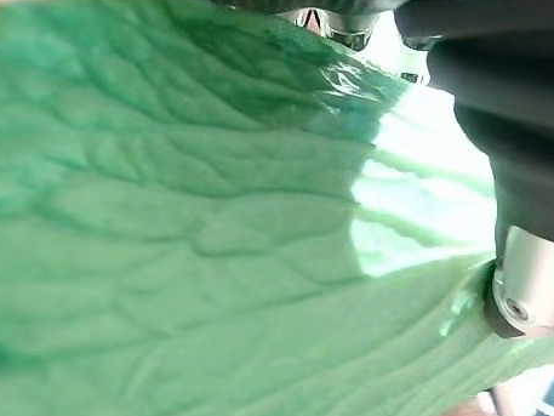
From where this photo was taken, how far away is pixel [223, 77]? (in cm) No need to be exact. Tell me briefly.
Around 10 cm.
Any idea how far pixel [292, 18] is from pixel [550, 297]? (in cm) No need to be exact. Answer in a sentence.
I'd say 9 cm.
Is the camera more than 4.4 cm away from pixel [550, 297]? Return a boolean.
True
